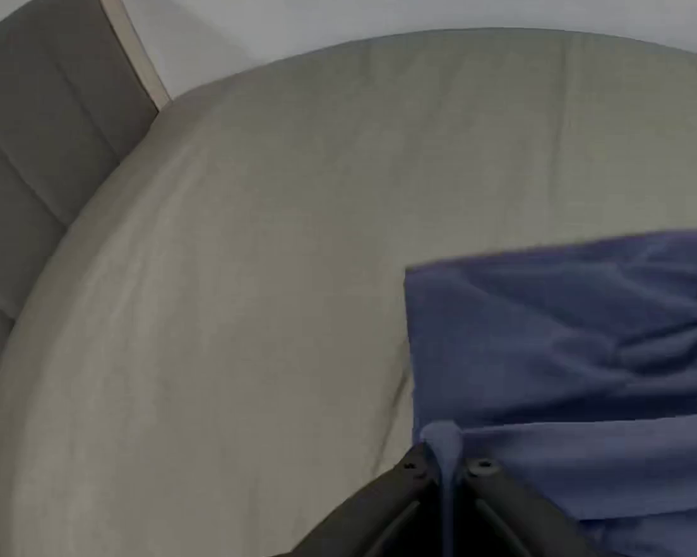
At what distance from the camera does the point at <408, 415> appear, in inches? Number only.
5.7
Give an estimate of the distance between the point at <409, 298> and the point at <231, 251>. Measure in inches. Number only.
5.5
At what distance from the camera does the point at <357, 313> appear, in inches? Number only.
7.3
Which one is more distant from the lens: the point at <231, 251> or the point at <384, 231>?
point at <231, 251>
Looking at this photo, what's the depth of the point at <409, 298>, in inches? Number only.
7.0
Estimate the true distance between the point at <685, 379> and the point at <408, 415>. Measure in inches. Number only.
5.1
Camera-to-point at <685, 379> range, in inches? Number only.
4.1
